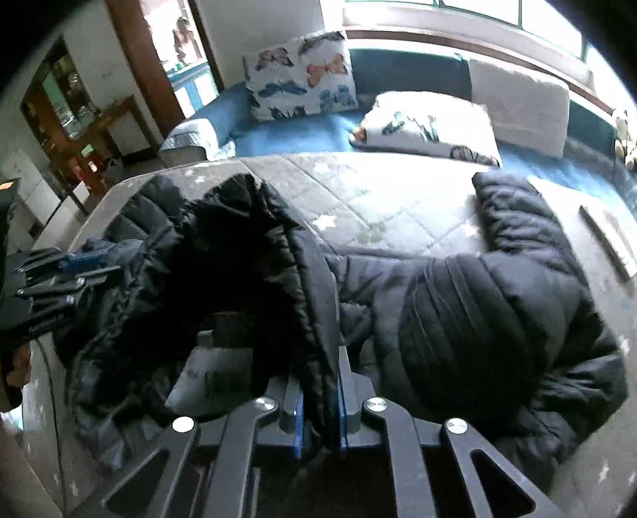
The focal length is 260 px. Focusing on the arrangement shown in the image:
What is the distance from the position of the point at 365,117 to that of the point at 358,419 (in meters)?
1.17

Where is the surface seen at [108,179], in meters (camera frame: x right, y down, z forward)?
(-2.124, -0.873, 1.917)

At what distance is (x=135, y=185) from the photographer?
0.49 metres

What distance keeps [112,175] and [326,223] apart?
284.0 centimetres

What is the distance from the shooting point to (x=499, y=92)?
91.0 cm

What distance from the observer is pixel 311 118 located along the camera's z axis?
124.5 centimetres

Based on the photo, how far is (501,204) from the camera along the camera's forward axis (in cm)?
24.1

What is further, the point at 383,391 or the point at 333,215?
the point at 333,215

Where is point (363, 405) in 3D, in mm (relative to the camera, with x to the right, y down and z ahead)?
(15, 47, 74)

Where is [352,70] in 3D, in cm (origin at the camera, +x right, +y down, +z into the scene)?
(19.1, -108.0, 119.2)

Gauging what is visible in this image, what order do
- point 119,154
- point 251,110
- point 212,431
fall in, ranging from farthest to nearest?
point 119,154 → point 251,110 → point 212,431

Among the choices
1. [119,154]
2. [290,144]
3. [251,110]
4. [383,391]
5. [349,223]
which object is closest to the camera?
[383,391]

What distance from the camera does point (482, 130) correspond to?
83.4 centimetres

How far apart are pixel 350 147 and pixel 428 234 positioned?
0.84m

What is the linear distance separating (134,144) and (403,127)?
8.605ft

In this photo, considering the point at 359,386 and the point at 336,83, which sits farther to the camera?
the point at 336,83

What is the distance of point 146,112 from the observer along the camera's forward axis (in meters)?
1.75

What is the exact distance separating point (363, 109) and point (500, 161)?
781 millimetres

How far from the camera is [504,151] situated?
909 millimetres

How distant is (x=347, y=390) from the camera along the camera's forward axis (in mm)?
82

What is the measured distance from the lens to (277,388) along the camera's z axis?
0.09 metres

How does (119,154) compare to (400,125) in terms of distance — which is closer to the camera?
(400,125)

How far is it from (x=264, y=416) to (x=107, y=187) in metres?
2.89
